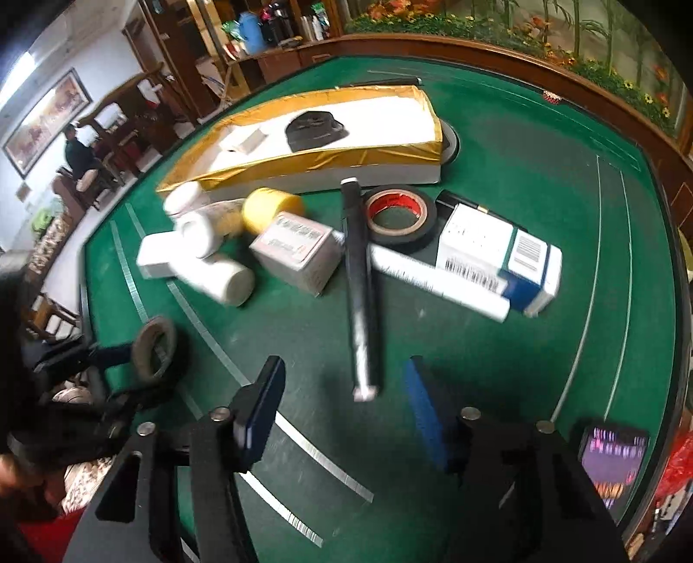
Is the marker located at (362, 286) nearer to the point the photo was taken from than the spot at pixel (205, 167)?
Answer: yes
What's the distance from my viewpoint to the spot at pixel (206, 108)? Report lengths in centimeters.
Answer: It's roughly 274.0 centimeters from the lens.
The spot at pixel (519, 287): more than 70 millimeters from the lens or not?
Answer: yes
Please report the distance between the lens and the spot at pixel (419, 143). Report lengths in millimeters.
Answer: It's 170 millimeters away.
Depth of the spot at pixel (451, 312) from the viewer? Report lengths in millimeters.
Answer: I'd say 155 millimeters.
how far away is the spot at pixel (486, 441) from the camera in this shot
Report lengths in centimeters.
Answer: That's 5.9 centimeters.
